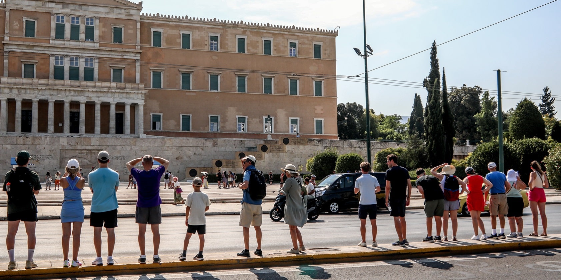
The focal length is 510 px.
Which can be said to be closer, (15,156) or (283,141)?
(15,156)

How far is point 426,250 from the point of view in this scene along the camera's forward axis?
30.7 feet

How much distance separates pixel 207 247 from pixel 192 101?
40.5 metres

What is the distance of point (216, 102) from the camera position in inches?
1991

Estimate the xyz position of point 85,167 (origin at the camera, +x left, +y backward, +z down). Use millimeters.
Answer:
(14706, -38216, 2047)

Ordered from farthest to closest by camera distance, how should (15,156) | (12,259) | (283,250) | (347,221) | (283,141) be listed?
(283,141) > (15,156) > (347,221) > (283,250) > (12,259)

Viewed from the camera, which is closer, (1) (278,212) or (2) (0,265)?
(2) (0,265)

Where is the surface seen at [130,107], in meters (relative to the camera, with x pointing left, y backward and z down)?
(14.04, -47.51, -3.07)

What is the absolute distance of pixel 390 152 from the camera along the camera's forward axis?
38.8 m

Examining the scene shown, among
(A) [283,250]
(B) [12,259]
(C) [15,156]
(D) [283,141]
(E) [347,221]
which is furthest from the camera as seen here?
(D) [283,141]

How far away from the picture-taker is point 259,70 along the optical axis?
2060 inches

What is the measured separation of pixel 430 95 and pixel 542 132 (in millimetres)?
9245

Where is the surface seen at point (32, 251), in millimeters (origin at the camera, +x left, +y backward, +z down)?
(3689, -7524, 1658)

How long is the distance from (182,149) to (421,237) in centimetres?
3152

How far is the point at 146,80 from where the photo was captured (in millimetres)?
48592

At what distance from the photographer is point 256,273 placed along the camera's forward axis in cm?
776

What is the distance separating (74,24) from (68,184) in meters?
43.6

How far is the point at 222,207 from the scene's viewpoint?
21362mm

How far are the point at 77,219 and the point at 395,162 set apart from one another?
5.76 meters

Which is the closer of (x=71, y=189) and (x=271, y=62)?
(x=71, y=189)

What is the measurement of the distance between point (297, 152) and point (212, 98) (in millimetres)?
12385

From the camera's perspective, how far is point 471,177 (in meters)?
10.9

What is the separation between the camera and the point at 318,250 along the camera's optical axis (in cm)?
929
